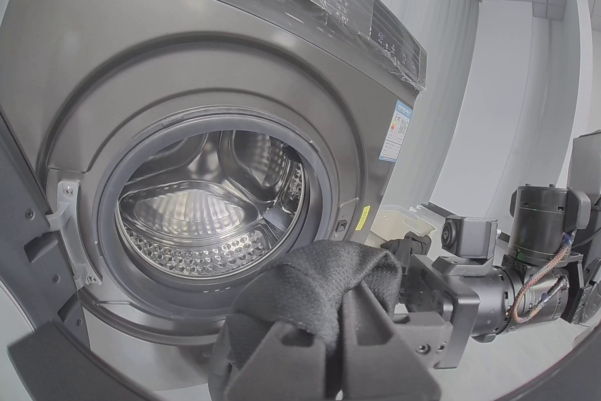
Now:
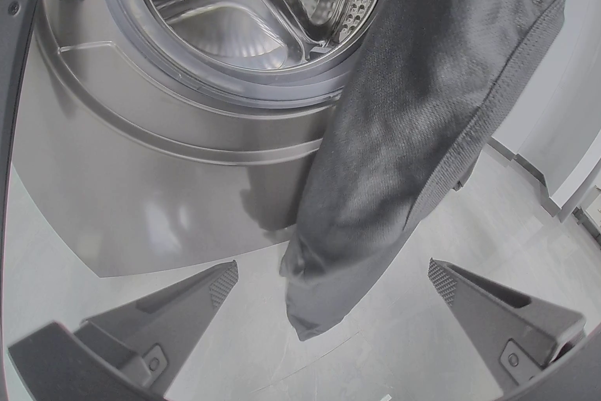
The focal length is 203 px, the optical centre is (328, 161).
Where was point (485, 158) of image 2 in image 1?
hidden
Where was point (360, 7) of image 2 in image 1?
[301, 176]
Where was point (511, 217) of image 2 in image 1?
hidden
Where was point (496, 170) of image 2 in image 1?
hidden
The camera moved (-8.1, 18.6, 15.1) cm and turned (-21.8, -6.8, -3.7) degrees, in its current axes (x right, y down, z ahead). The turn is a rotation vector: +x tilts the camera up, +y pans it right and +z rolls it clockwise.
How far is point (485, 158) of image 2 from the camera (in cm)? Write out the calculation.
Match in image 1: hidden, so can't triangulate
Depth by eye: about 144.0 cm
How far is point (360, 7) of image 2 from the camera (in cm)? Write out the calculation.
Match in image 1: (301, 176)
Lens distortion: too large to triangulate
Depth by eye: about 40.5 cm
